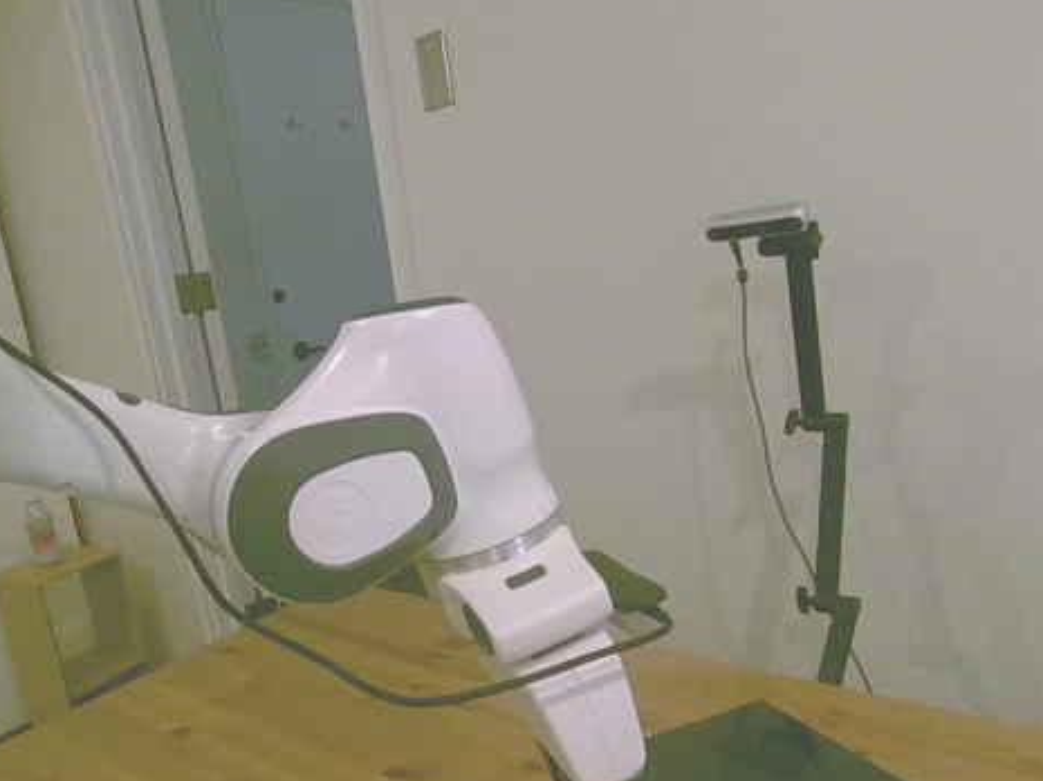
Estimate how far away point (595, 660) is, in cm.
42.1
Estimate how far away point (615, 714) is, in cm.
42.0
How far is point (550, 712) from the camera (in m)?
0.414
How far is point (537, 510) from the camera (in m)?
0.461
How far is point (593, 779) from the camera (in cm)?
42.0
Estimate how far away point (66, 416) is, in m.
0.457
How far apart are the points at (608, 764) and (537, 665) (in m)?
0.058
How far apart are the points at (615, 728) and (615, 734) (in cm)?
0.3
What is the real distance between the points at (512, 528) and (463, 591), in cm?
4.1
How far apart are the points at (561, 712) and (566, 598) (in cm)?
5.4
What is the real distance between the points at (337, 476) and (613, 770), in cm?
19.2
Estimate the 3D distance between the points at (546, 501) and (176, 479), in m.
0.207
